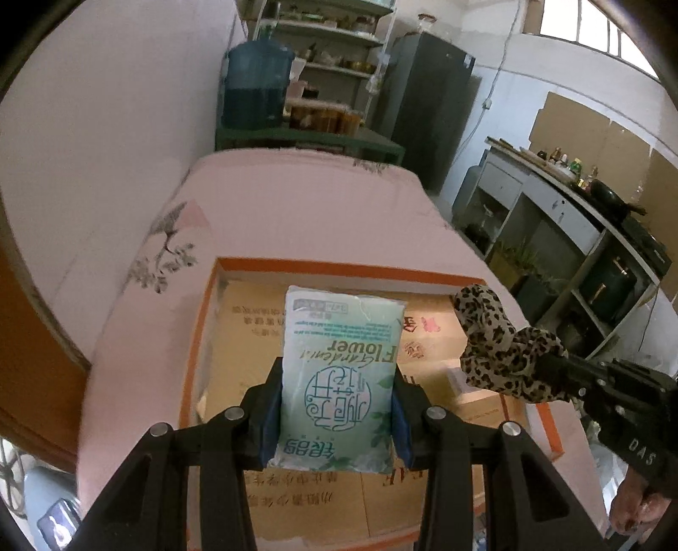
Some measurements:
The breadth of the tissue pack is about 4.2 cm.
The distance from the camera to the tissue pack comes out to 9.3 cm.
